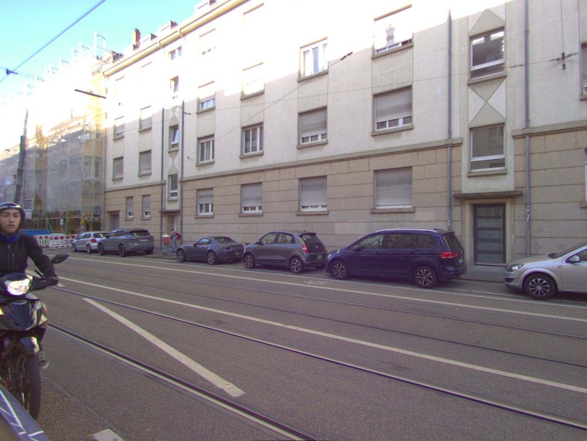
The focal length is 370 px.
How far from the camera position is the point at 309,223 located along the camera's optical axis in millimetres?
17653

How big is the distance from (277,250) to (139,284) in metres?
5.33

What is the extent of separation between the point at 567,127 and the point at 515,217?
3.08 meters

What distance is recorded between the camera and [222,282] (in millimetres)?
10676

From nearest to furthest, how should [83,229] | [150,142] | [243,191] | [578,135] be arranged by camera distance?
1. [578,135]
2. [243,191]
3. [150,142]
4. [83,229]

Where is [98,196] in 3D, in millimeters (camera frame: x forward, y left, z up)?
(31492, 16676, 1978)

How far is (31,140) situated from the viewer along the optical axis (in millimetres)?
38003

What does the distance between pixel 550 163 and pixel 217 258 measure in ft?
42.5

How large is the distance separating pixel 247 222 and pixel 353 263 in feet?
32.5

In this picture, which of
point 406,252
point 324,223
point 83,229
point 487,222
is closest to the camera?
point 406,252

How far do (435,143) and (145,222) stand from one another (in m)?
21.2

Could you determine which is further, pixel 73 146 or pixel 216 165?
pixel 73 146

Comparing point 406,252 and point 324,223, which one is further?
point 324,223

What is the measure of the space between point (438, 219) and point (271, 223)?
8589 millimetres

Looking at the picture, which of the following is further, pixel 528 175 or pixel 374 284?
pixel 528 175

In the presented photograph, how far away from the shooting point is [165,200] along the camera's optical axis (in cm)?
2562

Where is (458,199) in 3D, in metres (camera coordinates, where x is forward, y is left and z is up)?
(13.45, -6.10, 0.76)

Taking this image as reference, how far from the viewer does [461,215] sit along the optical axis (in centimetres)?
1339

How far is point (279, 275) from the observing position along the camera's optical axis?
1336cm

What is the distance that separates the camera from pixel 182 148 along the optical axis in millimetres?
24431

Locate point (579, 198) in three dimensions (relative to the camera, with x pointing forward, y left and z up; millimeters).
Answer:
(11257, -8850, 668)

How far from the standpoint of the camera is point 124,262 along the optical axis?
711 inches

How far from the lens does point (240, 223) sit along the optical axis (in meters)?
20.7
